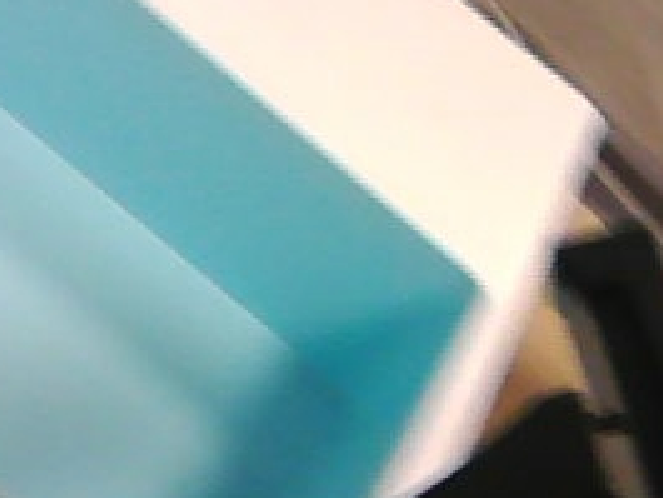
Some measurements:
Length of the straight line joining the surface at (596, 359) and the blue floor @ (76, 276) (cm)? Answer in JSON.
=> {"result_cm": 35.1}
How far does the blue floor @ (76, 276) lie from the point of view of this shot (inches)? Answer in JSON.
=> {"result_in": 21.2}
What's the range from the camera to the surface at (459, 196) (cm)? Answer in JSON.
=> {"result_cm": 71.8}
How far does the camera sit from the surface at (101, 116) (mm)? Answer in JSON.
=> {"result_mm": 558}
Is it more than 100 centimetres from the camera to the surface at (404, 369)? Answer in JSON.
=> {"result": false}
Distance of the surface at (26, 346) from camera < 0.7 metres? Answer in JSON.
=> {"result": true}
